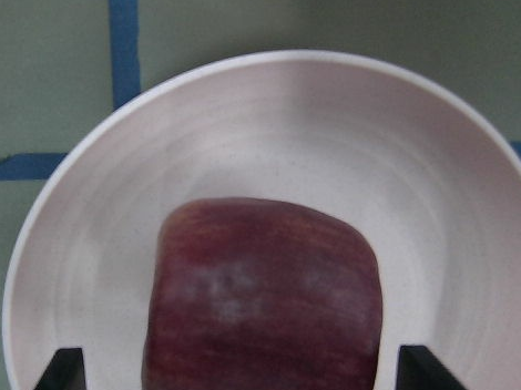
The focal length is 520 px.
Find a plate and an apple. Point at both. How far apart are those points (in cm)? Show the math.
Plate: pixel (344, 135), depth ≈ 18.1 cm
Apple: pixel (265, 309), depth ≈ 12.6 cm
Offset in the image plane ≈ 6.3 cm
Depth offset = 18.1 − 12.6 = 5.5 cm
Total distance = √(offset in the image plane² + depth offset²) = √(6.3² + 5.5²) = 8.4 cm
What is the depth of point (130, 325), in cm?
20.2
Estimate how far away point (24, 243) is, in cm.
17.0
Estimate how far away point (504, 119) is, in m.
0.19
